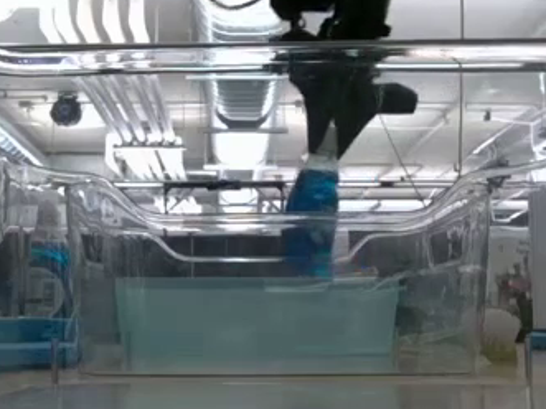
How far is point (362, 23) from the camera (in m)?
0.554
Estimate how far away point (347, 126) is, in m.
0.596
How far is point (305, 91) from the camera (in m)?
0.580
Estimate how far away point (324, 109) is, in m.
0.559
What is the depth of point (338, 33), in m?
0.562
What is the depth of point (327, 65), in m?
0.547
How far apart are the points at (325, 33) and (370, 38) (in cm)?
5.5
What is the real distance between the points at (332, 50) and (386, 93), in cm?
9.3
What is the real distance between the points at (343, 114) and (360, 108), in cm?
2.4
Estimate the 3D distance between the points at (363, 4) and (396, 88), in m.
0.096
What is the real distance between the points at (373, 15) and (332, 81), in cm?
8.6
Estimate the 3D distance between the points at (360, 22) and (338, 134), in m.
0.116
